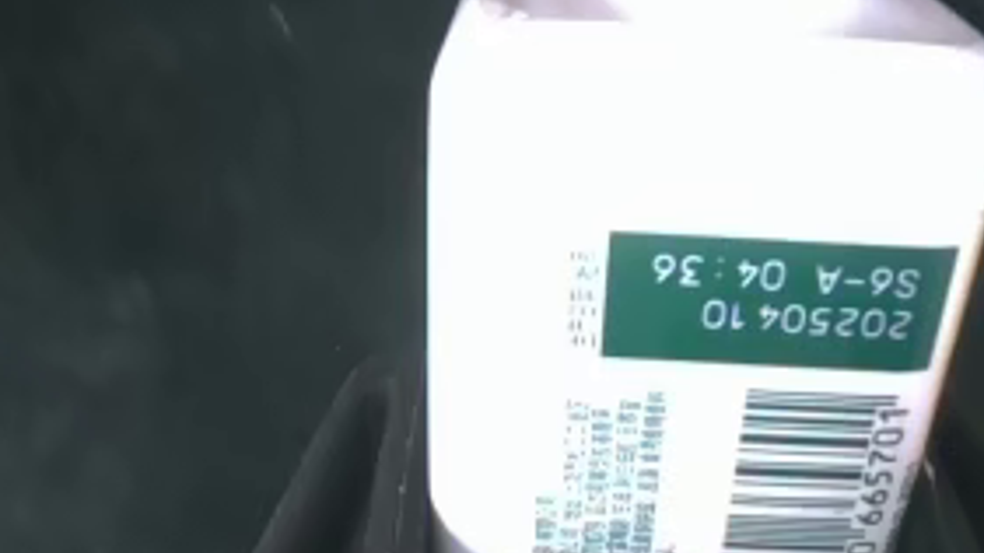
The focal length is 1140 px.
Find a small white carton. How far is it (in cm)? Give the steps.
Pixel: (691, 316)
Edge pixels: (429, 379), (936, 402)
Apparent span = √((936 - 429)² + (402 - 379)²) = 508 px
True span ≈ 4.4 cm
Distance = focal length · true span / apparent span = 1140 · 4.4 / 508 = 9.9 cm
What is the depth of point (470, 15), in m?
0.089
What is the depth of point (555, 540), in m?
0.107
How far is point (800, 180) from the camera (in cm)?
8.7
